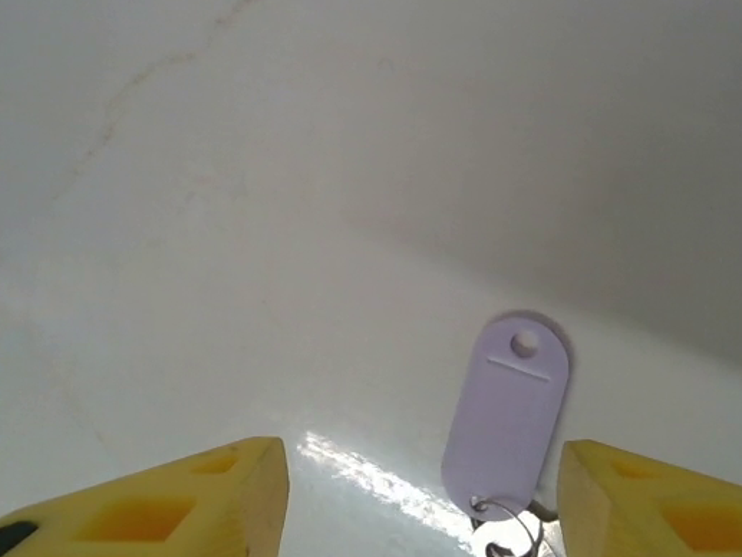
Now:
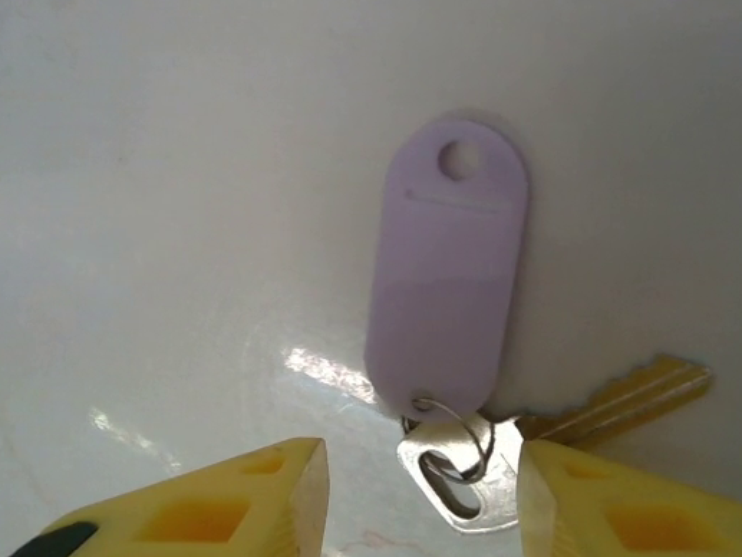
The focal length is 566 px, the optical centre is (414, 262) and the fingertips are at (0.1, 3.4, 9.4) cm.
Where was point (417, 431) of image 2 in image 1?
[483, 527]
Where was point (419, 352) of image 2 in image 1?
[486, 467]
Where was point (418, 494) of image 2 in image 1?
out of view
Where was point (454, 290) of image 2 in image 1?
[514, 425]
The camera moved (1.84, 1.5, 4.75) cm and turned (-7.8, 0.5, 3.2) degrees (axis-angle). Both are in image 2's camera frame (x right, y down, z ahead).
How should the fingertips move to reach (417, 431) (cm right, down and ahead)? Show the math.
Match in image 1: (483, 527)
Lens distortion: small
With the camera's turn undone = (483, 527) rotated by (7.8, -0.5, -3.2) degrees = (486, 434)
Disparity in x = 486 - 417 = 69 px
Pixels from centre = 486 - 414 = 72 px
Depth = (focal length * move right - pixels from centre * move ahead) / disparity = (566 * 1.84 - 72 * 4.75) / 69 = (1041.44 - 342) / 69 = 699.44 / 69 = 10.1 cm
Right of the camera = (x - centre x) * depth / focal length = (417 - 414) * 10.1 / 566 = 0.1 cm
Down from the camera = (y - centre y) * depth / focal length = (431 - 262) * 10.1 / 566 = 3.0 cm
From the fingertips = (right, down, depth) - fingertips = (0.1, 3.0, 10.1) - (0.1, 3.4, 9.4) = (0.0, -0.4, 0.7) cm
If I closed now, would that point be between the fingertips? maybe
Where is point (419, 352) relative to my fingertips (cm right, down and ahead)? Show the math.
Match in image 1: (486, 467)
Lens distortion: small
With the camera's turn undone = (486, 467) rotated by (7.8, -0.5, -3.2) degrees = (487, 379)
Disparity in x = 487 - 419 = 68 px
Pixels from centre = 487 - 414 = 73 px
Depth = (focal length * move right - pixels from centre * move ahead) / disparity = (566 * 1.84 - 73 * 4.75) / 68 = (1041.44 - 346.75) / 68 = 694.69 / 68 = 10.2 cm
Right of the camera = (x - centre x) * depth / focal length = (419 - 414) * 10.2 / 566 = 0.1 cm
Down from the camera = (y - centre y) * depth / focal length = (352 - 262) * 10.2 / 566 = 1.6 cm
From the fingertips = (right, down, depth) - fingertips = (0.1, 1.6, 10.2) - (0.1, 3.4, 9.4) = (0.0, -1.8, 0.8) cm
If I closed now, would that point be between the fingertips? no
